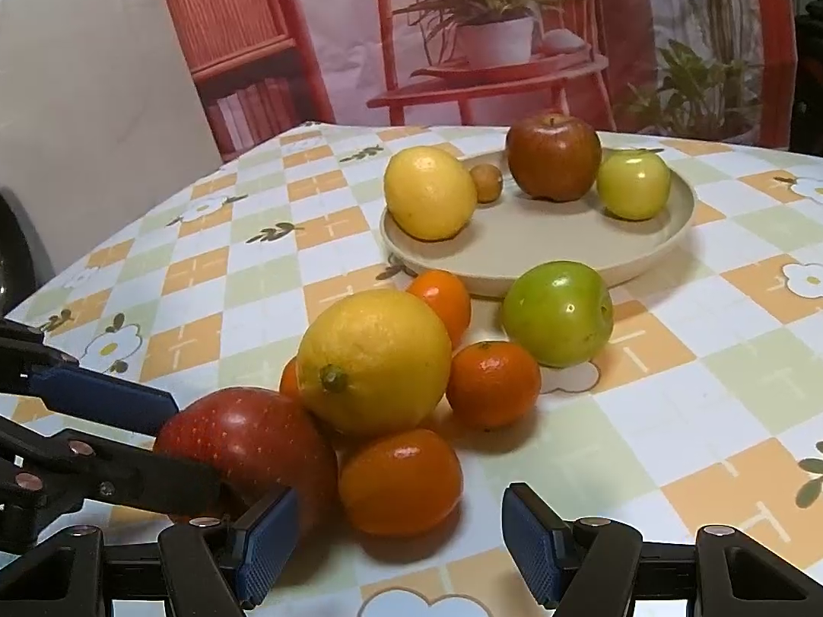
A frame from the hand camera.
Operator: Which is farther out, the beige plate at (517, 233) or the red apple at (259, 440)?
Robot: It's the beige plate.
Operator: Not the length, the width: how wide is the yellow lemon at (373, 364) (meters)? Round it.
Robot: Just about 0.05 m.
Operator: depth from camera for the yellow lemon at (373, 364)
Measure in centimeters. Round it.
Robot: Depth: 18 cm.
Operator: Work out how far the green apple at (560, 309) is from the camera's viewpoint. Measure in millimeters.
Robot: Approximately 220 mm.
